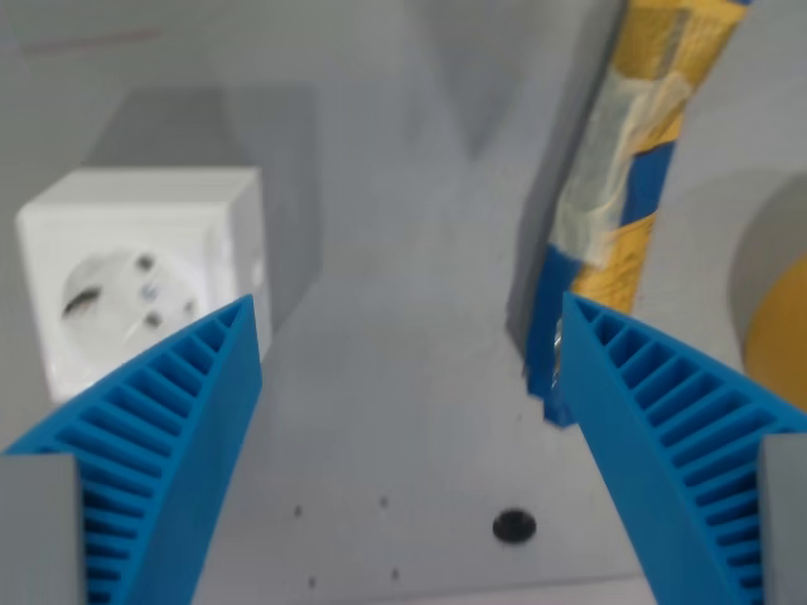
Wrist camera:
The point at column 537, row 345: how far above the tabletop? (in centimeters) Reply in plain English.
Measured up from the tabletop, the point at column 537, row 345 is at 2.7 cm.
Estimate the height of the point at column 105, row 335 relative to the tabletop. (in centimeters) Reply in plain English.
The point at column 105, row 335 is 4.2 cm above the tabletop.
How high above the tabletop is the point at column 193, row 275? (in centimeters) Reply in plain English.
The point at column 193, row 275 is 4.9 cm above the tabletop.
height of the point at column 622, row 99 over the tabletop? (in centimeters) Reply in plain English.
Measured up from the tabletop, the point at column 622, row 99 is at 3.3 cm.
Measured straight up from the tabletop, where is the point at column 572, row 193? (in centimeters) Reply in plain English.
Measured up from the tabletop, the point at column 572, row 193 is at 2.3 cm.
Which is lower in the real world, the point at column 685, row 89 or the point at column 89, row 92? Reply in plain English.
Of the point at column 685, row 89 and the point at column 89, row 92, the point at column 89, row 92 is lower.
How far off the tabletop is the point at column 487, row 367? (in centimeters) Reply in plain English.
The point at column 487, row 367 is 0.0 cm above the tabletop.
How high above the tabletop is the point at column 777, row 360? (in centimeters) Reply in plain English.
The point at column 777, row 360 is 1.7 cm above the tabletop.
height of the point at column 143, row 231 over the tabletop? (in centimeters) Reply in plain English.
Measured up from the tabletop, the point at column 143, row 231 is at 4.8 cm.
